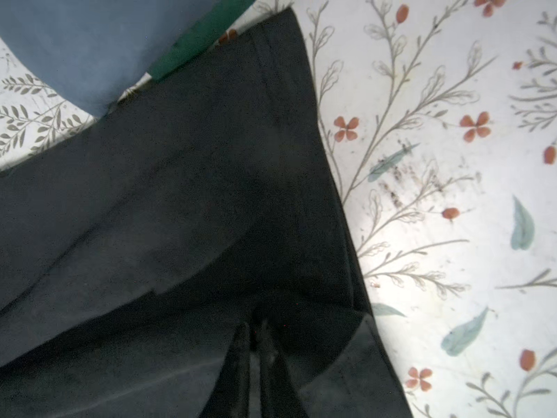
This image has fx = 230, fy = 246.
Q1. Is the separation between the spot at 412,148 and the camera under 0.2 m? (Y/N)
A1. Y

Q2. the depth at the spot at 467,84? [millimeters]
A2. roughly 126 mm

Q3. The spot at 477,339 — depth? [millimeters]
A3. roughly 141 mm

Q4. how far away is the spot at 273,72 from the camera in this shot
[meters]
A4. roughly 0.114 m

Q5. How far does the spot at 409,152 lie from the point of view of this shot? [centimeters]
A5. roughly 13.1 cm

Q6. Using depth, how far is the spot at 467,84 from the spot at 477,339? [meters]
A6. roughly 0.126 m

